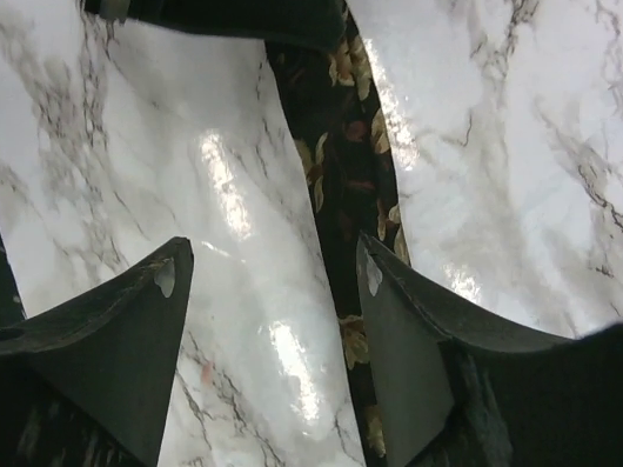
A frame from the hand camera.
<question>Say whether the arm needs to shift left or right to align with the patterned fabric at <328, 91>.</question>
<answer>right</answer>
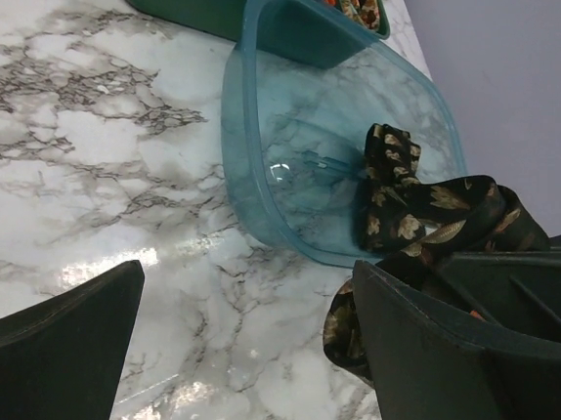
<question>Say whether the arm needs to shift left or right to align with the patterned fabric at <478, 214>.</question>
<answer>right</answer>
